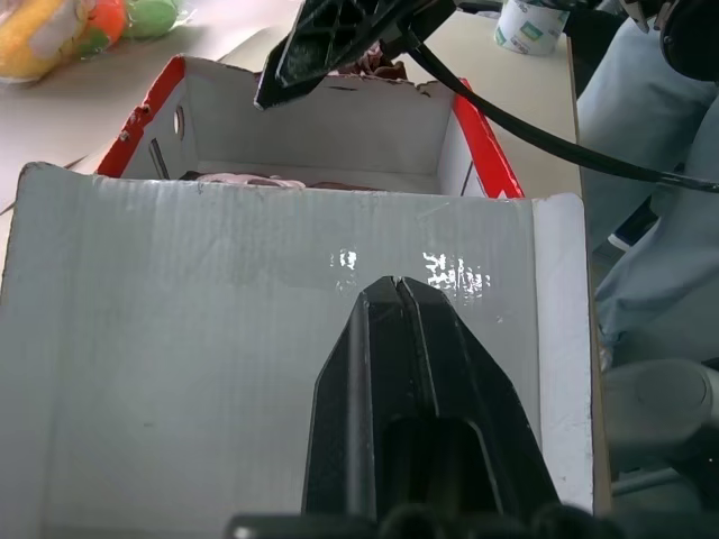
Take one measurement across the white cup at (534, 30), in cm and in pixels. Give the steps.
Real span ≈ 7.5 cm
Endpoints: (498, 21), (558, 36)
Span in the image = √((558 - 498)² + (36 - 21)²) = 62 px
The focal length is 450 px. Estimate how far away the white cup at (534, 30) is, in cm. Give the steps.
Depth = focal length · real span / span in the image = 450 · 7.5 / 62 = 54.4 cm
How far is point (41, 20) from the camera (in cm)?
34.8
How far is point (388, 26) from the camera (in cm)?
16.4
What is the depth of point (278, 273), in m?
0.126
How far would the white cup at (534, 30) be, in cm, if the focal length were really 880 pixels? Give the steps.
Depth = focal length · real span / span in the image = 880 · 7.5 / 62 = 106.5 cm
